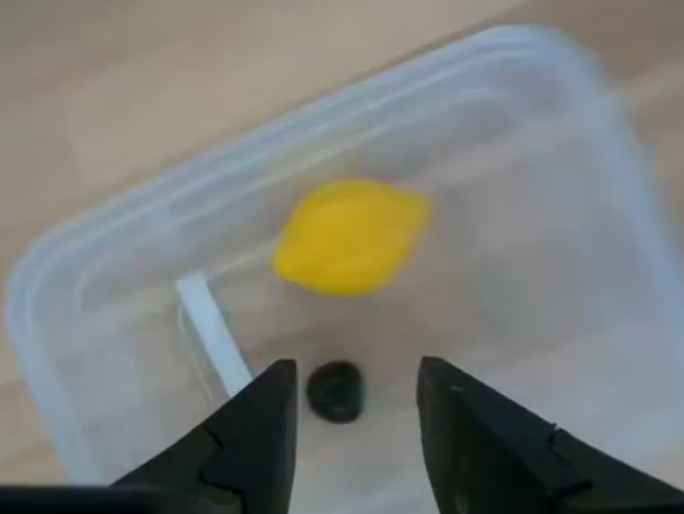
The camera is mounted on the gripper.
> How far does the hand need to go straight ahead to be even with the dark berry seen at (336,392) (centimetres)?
9.5 centimetres
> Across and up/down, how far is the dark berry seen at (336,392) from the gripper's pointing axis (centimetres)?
0.6 centimetres right, then 5.8 centimetres down
